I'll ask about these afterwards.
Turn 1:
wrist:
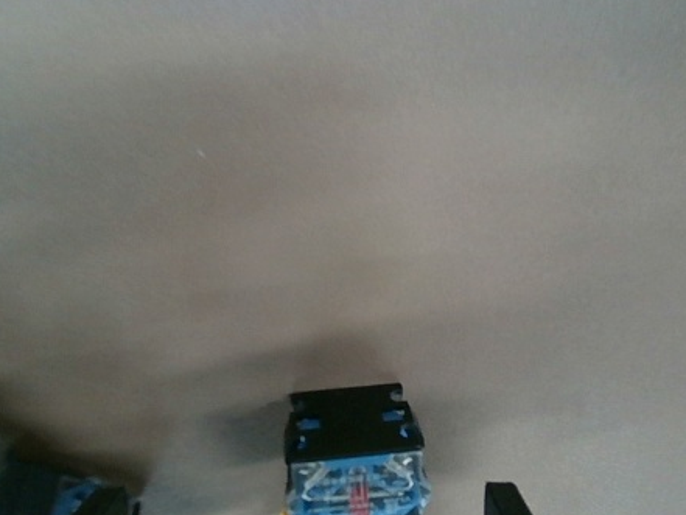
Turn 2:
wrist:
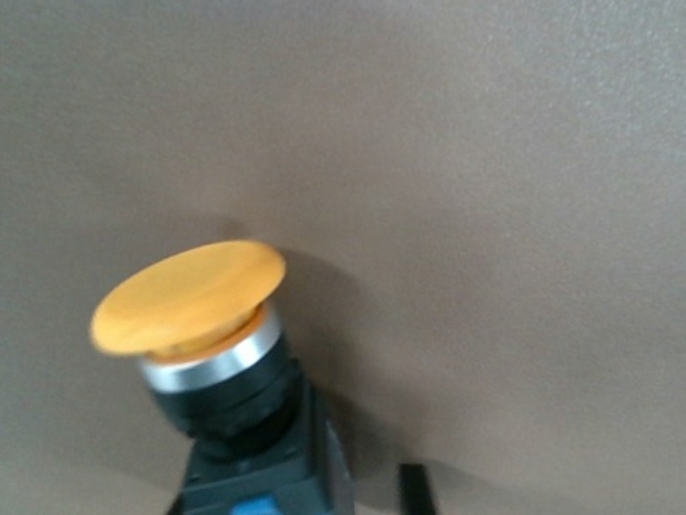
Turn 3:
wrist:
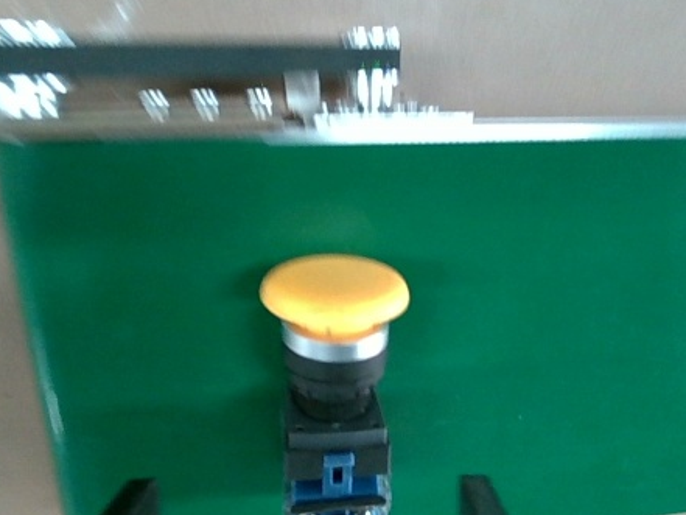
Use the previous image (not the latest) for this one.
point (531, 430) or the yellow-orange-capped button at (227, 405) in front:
The yellow-orange-capped button at (227, 405)
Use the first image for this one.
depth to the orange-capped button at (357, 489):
149 millimeters
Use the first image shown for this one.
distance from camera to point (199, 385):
165 millimeters
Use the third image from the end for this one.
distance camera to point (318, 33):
130 millimeters
